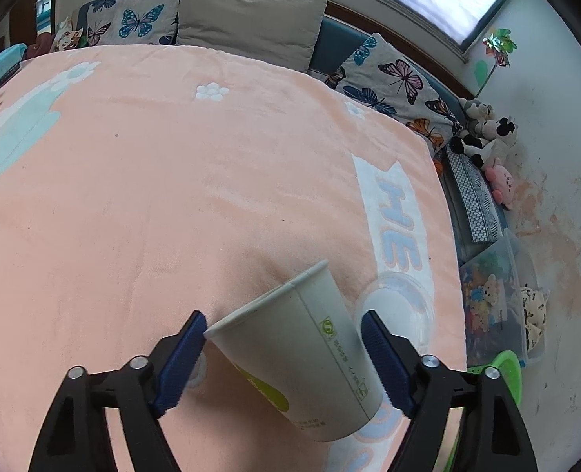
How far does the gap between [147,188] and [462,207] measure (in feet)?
3.494

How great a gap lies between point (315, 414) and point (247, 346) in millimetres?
46

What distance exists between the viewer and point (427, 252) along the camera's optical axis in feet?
0.772

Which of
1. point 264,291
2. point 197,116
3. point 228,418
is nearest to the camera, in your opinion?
point 228,418

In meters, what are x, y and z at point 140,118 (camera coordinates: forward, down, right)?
(0.186, -0.119, -0.146)

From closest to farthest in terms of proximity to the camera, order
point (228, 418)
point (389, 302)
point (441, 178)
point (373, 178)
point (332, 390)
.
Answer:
point (332, 390), point (228, 418), point (389, 302), point (373, 178), point (441, 178)

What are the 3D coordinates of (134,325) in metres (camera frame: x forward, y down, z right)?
(0.115, 0.052, -0.093)

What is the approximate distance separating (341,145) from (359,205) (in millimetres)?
83

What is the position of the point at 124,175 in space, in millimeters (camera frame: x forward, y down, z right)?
(155, -50, -131)

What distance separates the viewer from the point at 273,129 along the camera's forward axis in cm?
23.4

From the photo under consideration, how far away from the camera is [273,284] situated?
0.160 m

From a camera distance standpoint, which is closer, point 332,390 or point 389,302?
point 332,390

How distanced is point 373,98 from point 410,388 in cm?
100.5

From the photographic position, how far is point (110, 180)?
149 millimetres

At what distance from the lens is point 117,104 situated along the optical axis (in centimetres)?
18.4

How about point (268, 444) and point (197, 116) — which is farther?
point (197, 116)

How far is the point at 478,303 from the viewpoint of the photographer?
0.588 meters

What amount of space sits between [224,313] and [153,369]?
77 millimetres

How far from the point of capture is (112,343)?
4.11 inches

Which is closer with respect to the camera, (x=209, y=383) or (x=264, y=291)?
(x=209, y=383)

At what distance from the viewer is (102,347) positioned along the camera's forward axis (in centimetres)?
10.0

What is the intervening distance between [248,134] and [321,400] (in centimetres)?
22.2

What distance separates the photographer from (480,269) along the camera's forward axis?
0.628m
